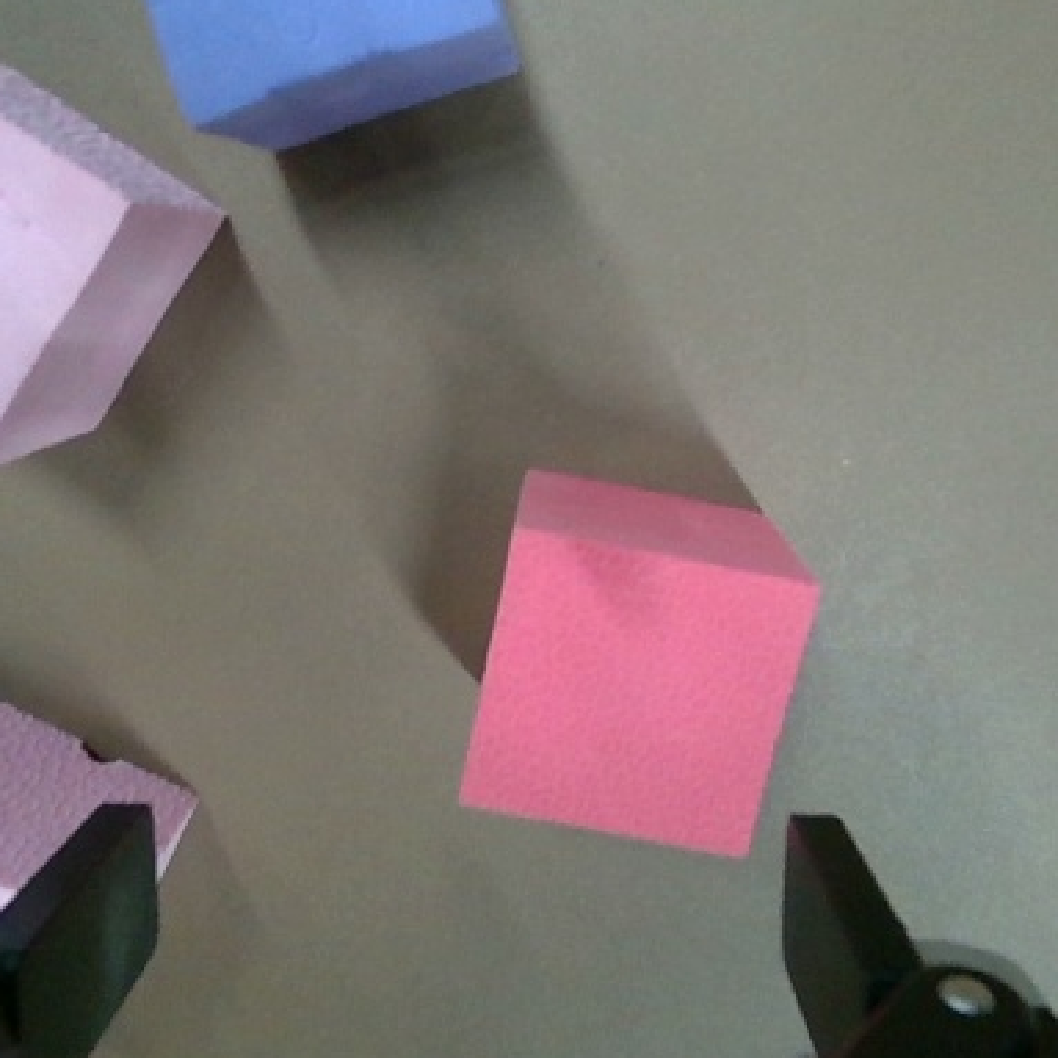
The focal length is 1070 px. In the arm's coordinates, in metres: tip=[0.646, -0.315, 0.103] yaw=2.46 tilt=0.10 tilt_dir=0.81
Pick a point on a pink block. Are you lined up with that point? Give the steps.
Pink block: pixel (656, 611)
Where the gripper would land: (489, 731)
Error right in the picture ≈ 0.032 m
Error up in the picture ≈ 0.025 m
Picture right, in the arm's axes = (cos(yaw), sin(yaw)) = (cos(2.46), sin(2.46)) = (-0.777, 0.630)
Picture up, in the arm's axes = (-sin(yaw), cos(yaw)) = (-0.630, -0.777)
Move = error right × picture right + error up × picture up = 0.032 × (-0.777, 0.630) + 0.025 × (-0.630, -0.777) = (-0.041, 0.001) m
New position = tip + move = (0.646, -0.315) + (-0.041, 0.001) = (0.605, -0.314) m
Distance to move = √((-0.041)² + 0.001²) = 0.041 m
Lined up (within 0.02 m)? 0.041 ≥ 0.02, so no
